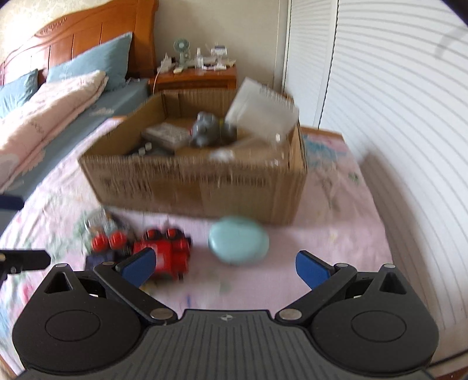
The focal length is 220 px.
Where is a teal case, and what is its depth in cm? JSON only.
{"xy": [238, 240], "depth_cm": 19.9}
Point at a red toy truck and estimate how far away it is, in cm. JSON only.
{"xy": [164, 254], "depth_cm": 17.9}
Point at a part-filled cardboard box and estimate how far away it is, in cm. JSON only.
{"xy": [190, 184], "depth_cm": 20.5}
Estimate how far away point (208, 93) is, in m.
0.369
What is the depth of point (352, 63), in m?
0.429
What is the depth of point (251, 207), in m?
0.213
